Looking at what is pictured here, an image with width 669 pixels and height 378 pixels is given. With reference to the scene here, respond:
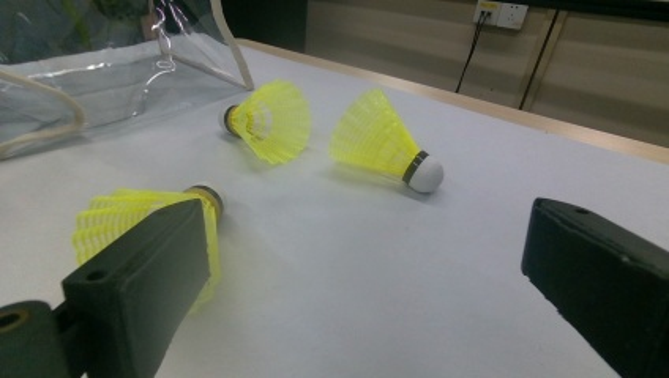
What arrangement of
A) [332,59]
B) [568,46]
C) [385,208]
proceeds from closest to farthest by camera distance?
[385,208]
[568,46]
[332,59]

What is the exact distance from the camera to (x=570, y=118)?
4.287 feet

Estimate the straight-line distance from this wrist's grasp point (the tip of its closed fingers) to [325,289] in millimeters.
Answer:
81

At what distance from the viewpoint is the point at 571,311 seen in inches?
3.01

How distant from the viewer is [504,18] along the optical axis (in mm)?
1240

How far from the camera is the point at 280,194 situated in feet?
0.794

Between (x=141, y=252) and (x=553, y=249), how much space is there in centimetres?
9.0

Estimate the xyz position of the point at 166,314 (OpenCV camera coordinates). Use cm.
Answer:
(-3.4, 2.5, 6.9)

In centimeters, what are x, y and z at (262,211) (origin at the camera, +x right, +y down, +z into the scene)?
(-4.7, 1.6, 22.7)

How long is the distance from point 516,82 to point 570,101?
20.2cm

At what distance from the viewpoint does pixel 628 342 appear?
64mm

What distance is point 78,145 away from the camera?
283 mm

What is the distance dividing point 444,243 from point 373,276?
0.054m

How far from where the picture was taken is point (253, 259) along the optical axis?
0.193 m

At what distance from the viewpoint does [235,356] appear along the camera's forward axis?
147 mm

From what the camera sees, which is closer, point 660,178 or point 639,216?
point 639,216

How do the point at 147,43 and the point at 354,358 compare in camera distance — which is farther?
the point at 147,43

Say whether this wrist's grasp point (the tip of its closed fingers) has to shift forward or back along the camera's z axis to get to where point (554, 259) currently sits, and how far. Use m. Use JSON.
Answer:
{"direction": "back", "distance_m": 0.032}

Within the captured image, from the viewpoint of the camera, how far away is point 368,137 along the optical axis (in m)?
0.246

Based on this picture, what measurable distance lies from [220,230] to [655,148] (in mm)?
462

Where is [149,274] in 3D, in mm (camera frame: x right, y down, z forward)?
(-34, 16, 63)

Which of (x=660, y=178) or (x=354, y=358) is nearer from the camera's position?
(x=354, y=358)

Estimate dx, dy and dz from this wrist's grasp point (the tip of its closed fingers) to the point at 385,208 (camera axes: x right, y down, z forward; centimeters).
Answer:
(2.6, 0.7, 12.2)

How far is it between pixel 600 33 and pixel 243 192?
141.0 centimetres

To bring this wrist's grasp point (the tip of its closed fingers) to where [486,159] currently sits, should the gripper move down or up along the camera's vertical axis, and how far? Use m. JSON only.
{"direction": "up", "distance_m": 0.031}

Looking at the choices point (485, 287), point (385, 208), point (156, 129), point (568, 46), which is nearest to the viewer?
point (485, 287)

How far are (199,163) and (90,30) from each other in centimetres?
15.2
